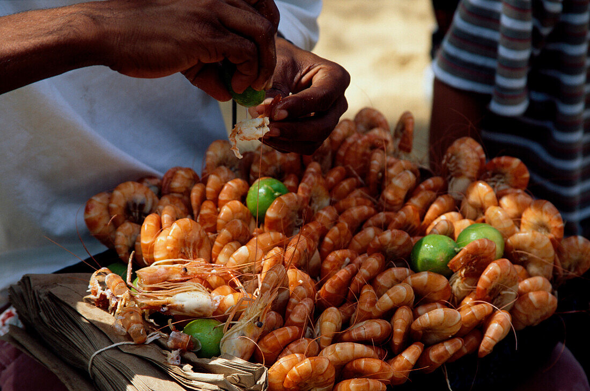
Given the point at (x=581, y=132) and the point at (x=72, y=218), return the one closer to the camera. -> the point at (x=72, y=218)
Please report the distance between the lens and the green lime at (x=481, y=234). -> about 25.9 inches
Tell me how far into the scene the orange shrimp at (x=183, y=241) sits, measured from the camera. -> about 25.0 inches
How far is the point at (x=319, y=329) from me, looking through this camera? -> about 23.6 inches
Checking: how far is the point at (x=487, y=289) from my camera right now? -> about 24.5 inches
